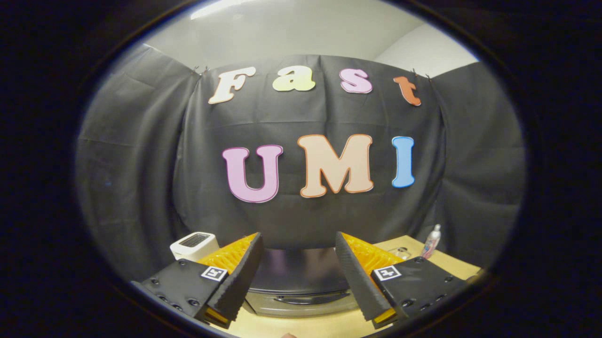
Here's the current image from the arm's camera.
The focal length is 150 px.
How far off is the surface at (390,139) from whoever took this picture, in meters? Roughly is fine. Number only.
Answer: 0.69
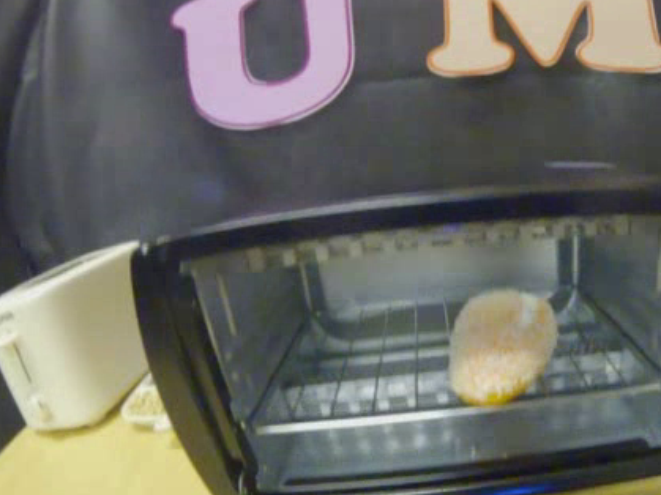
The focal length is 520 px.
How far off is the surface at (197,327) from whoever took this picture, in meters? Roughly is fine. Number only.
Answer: 0.24
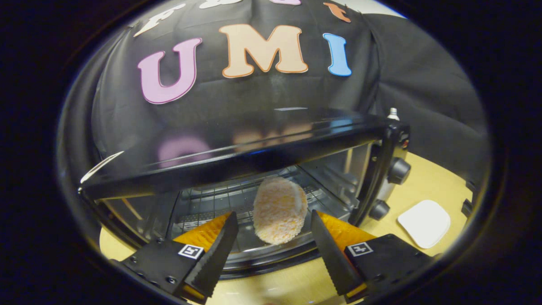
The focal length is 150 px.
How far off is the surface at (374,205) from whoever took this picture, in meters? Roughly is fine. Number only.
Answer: 0.14
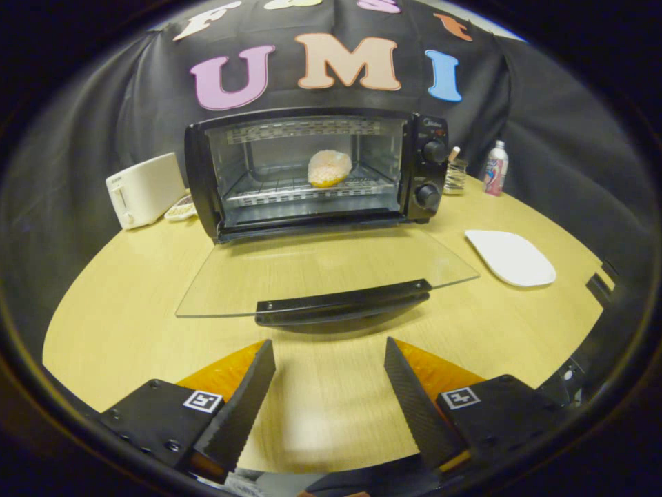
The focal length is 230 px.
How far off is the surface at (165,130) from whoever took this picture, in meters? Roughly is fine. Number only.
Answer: 0.53
